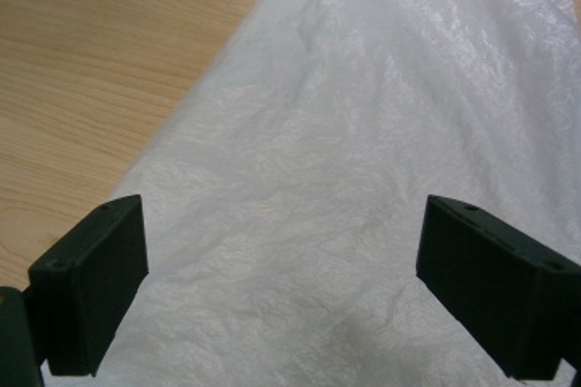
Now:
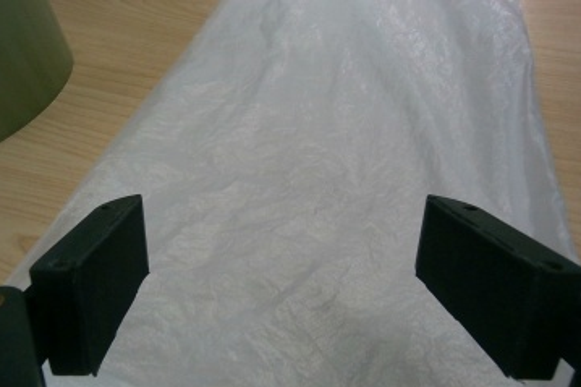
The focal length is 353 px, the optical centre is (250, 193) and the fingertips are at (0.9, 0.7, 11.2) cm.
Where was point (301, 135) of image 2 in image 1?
[347, 145]
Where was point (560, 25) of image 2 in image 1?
out of view
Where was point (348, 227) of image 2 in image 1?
[400, 246]
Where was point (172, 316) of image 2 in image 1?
[212, 331]
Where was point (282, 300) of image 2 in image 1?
[330, 319]
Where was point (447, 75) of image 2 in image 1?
[500, 89]
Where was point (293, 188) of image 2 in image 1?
[340, 202]
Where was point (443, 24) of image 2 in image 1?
[492, 35]
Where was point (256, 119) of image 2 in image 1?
[298, 126]
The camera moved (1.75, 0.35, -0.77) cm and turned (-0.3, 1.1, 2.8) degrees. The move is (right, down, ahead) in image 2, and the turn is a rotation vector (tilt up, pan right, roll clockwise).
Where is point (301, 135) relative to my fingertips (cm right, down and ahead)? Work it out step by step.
Match in image 1: (347, 145)
Lens distortion: small
Corrected for the turn = (347, 145) rotated by (0.3, -1.1, -2.8) degrees = (337, 139)
Parallax in x = 337 - 301 = 36 px
Pixels from centre = 337 - 250 = 87 px
Depth = (focal length × move right - pixels from centre × move ahead) / parallax = (353 × 1.75 - 87 × (-0.77)) / 36 = (617.75 - (-66.99)) / 36 = 684.74 / 36 = 19.0 cm
Right of the camera = (x - centre x) × depth / focal length = (301 - 250) × 19.0 / 353 = 2.7 cm
Down from the camera = (y - centre y) × depth / focal length = (135 - 193) × 19.0 / 353 = -3.1 cm
From the fingertips = (right, down, depth) - fingertips = (2.7, -3.1, 19.0) - (0.9, 0.7, 11.2) = (1.8, -3.8, 7.8) cm
Would the fingertips close on that exact spot? no
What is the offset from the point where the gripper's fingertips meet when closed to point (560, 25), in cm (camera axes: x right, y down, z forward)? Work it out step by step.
Match in image 1: out of view, so can't triangulate
Estimated depth ≈ 22.3 cm
Right of the camera ≈ 19.8 cm
Down from the camera ≈ -10.7 cm
From the fingertips = (right, down, depth) - fingertips = (19.8, -10.7, 22.3) - (0.9, 0.7, 11.2) = (18.9, -11.4, 11.1) cm
Would the fingertips close on that exact spot? no
